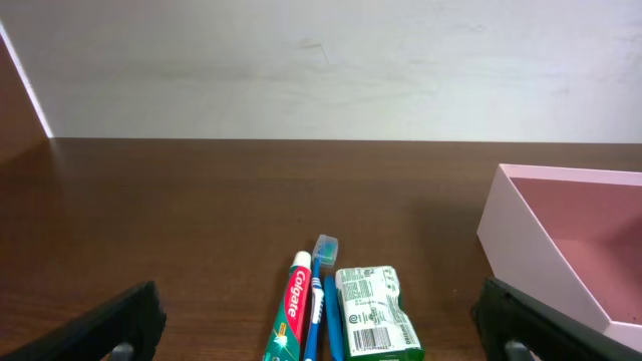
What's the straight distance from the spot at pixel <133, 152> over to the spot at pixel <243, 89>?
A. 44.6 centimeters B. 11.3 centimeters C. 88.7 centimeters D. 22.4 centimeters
D.
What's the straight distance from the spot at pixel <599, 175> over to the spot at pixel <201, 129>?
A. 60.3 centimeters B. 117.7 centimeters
A.
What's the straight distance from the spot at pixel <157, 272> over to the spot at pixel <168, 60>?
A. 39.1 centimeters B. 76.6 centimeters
A.
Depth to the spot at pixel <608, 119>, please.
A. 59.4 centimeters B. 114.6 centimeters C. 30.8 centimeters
A.
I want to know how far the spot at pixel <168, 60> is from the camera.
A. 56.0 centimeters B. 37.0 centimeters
A.
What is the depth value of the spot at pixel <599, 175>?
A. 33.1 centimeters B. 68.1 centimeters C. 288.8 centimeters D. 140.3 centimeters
A.
